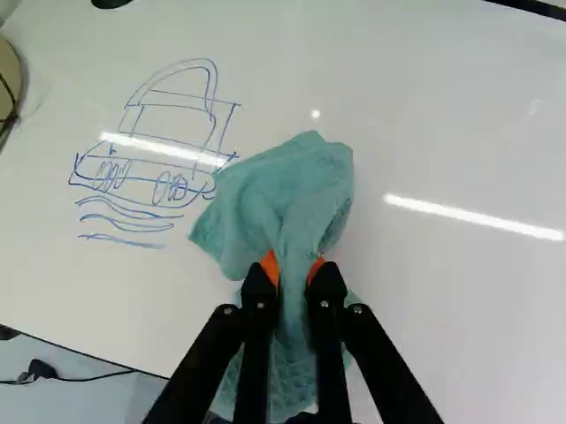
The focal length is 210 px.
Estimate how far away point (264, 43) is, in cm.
29.8
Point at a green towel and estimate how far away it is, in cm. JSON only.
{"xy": [284, 200], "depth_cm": 15.0}
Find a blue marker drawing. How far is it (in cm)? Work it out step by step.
Pixel: (146, 170)
Opposite edges: (84, 238), (217, 98)
Span in the image = √((217 − 84)² + (238 − 98)²) = 193 px
Physical span ≈ 23.0 cm
Depth = focal length × physical span / span in the image = 210 × 23.0 / 193 = 25.0 cm
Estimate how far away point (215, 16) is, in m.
0.31
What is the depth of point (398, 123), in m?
0.27
